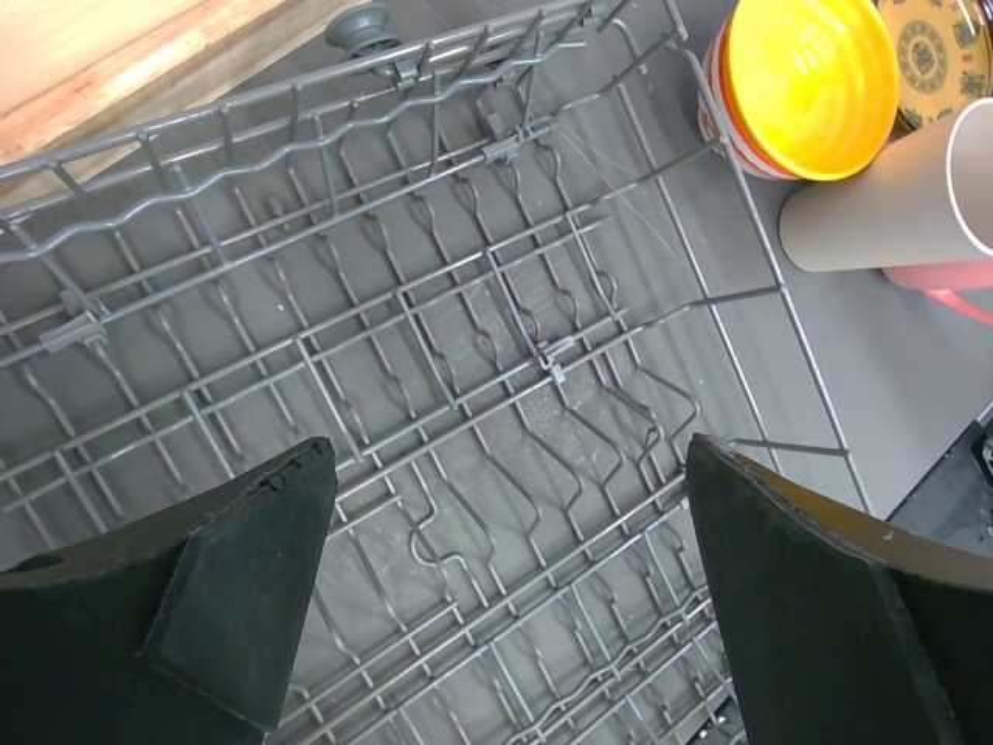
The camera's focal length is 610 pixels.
Operator: left or right for the beige cup
Robot: My answer: right.
Operator: Along the line the hand is pointing, how far ahead of the fingertips does the beige cup lie? Roughly is fine.
Robot: That'd be 20 cm.
